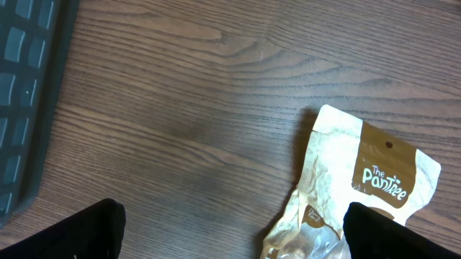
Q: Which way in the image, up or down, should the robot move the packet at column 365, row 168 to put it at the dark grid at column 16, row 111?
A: Up.
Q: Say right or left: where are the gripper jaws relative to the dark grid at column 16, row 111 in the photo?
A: Right.
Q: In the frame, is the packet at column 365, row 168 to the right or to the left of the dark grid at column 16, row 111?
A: Right.
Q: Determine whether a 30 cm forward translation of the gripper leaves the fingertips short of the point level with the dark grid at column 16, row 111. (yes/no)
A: No.
